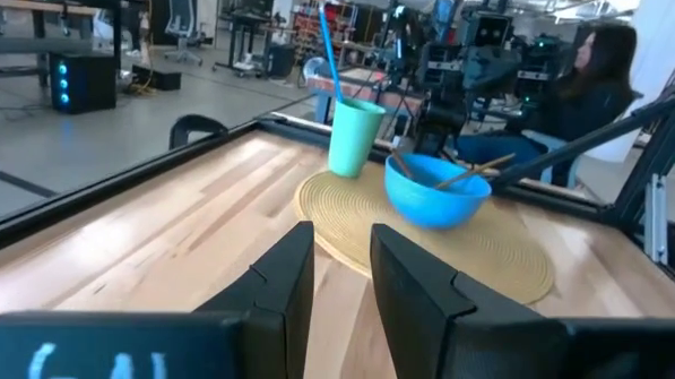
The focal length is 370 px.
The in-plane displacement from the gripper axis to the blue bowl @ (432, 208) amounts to 5.6 in right and 5.8 in down.
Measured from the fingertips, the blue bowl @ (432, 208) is 15.9 in away.
